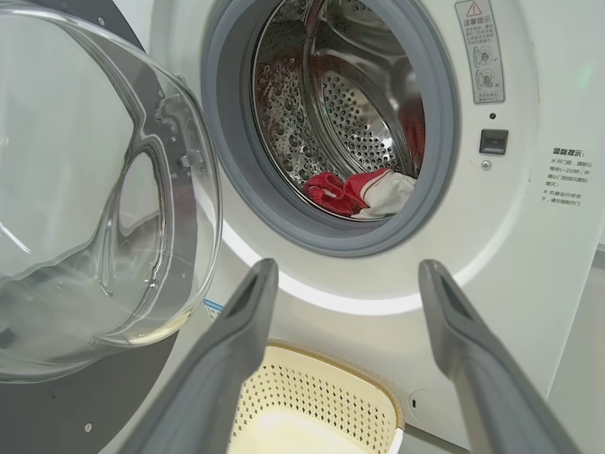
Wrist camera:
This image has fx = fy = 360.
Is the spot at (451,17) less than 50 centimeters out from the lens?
yes
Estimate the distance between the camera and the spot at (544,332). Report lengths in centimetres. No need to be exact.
32
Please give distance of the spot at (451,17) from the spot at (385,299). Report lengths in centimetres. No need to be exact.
30
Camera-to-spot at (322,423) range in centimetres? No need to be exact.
55
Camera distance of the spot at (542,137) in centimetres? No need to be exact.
25
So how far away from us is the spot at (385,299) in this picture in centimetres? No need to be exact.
44
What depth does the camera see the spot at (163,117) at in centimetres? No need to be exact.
29
